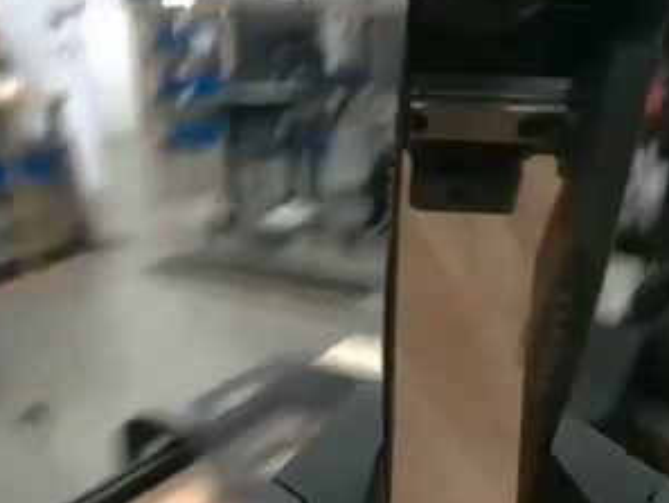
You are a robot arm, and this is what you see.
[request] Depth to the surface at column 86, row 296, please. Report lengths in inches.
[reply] around 157.7 in
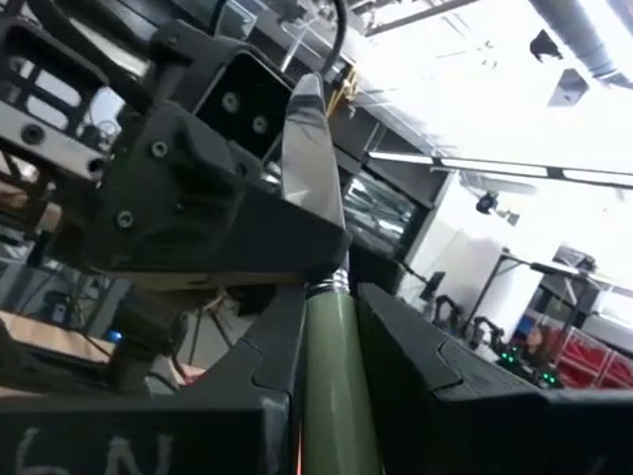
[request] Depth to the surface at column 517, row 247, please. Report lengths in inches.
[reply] around 180.6 in
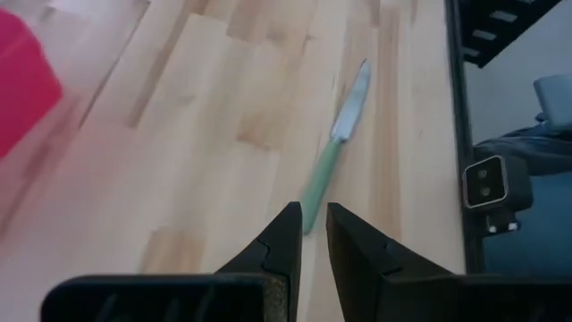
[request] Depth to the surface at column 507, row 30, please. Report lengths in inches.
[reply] around 21.6 in
